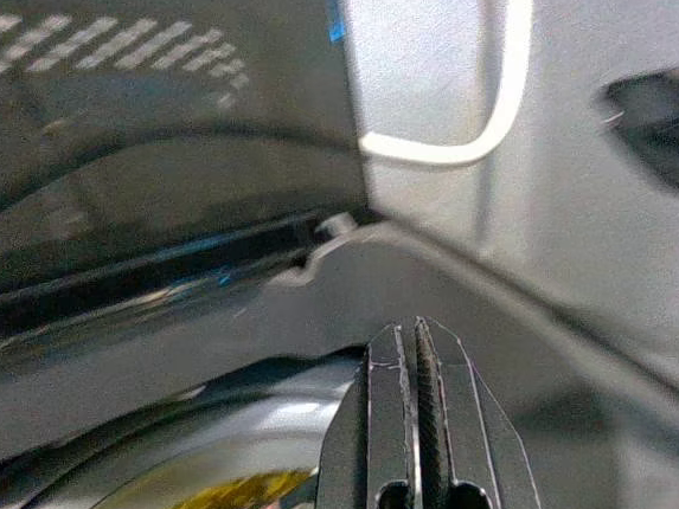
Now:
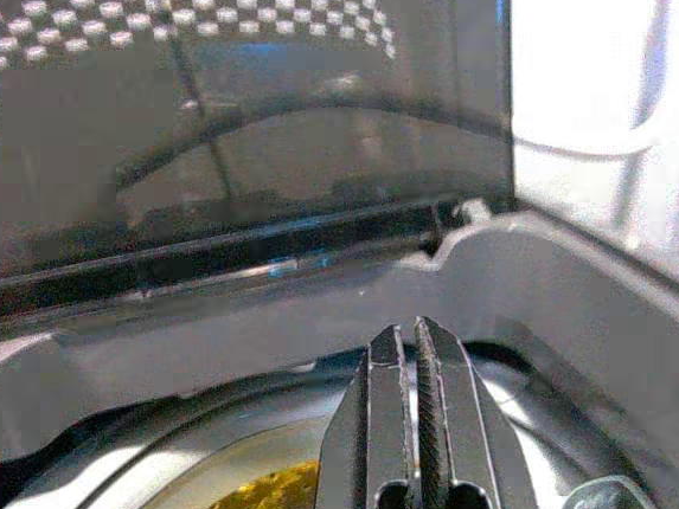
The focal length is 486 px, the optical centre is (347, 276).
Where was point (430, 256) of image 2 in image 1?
[303, 271]
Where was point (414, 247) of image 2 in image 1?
[287, 264]
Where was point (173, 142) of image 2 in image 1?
[25, 179]
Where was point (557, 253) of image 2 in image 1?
[412, 256]
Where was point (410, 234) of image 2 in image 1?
[283, 252]
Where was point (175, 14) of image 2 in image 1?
[11, 51]
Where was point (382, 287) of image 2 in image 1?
[260, 303]
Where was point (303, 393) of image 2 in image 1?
[196, 418]
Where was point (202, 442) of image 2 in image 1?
[91, 486]
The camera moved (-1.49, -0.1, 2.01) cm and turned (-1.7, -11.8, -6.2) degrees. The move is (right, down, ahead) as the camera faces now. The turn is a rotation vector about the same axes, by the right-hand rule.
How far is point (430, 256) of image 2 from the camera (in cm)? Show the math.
Same point in image 1: (303, 271)
Lens distortion: small
Without the rotation = (303, 271) rotated by (1.7, 11.8, 6.2) degrees = (405, 257)
Parallax in x = 405 - 430 = -25 px
Pixels from centre = 405 - 347 = 58 px
Depth = (focal length * move right - pixels from centre * move ahead) / parallax = (486 * (-1.49) - 58 * 2.01) / (-25) = (-724.14 - 116.58) / (-25) = -840.72 / (-25) = 33.6 cm
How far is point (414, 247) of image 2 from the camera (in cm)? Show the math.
Same point in image 1: (287, 264)
Lens distortion: small
Without the rotation = (287, 264) rotated by (1.7, 11.8, 6.2) degrees = (390, 249)
Parallax in x = 390 - 414 = -24 px
Pixels from centre = 390 - 347 = 43 px
Depth = (focal length * move right - pixels from centre * move ahead) / parallax = (486 * (-1.49) - 43 * 2.01) / (-24) = (-724.14 - 86.43) / (-24) = -810.57 / (-24) = 33.8 cm
